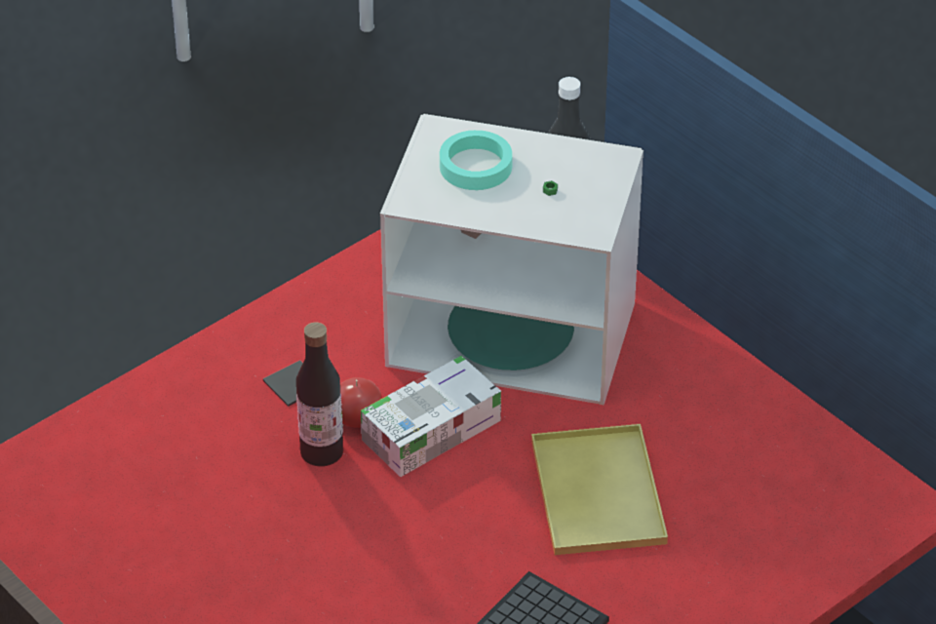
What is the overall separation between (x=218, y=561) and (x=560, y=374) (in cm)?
57.7

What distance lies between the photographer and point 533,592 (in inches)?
141.53

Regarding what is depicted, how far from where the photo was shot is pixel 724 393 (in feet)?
12.748

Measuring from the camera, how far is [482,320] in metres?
3.982

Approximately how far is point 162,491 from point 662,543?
683 millimetres

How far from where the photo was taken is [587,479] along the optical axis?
12.339 feet

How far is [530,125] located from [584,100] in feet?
0.432

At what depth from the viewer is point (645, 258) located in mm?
4503

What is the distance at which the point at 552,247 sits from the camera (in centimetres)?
389.0

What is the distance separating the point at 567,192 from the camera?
375.8 centimetres

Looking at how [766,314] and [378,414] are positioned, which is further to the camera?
[766,314]

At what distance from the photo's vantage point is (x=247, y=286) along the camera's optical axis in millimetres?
5069

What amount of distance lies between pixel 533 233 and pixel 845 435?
0.533m

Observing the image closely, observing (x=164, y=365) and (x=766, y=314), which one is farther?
(x=766, y=314)

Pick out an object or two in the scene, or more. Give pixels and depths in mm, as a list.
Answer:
- bottle (319, 402): 3697 mm

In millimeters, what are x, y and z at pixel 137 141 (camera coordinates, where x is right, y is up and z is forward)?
(-644, 332, 5371)

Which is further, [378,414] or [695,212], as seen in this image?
[695,212]

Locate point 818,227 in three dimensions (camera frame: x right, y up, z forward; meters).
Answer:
(0.522, 0.126, 4.099)
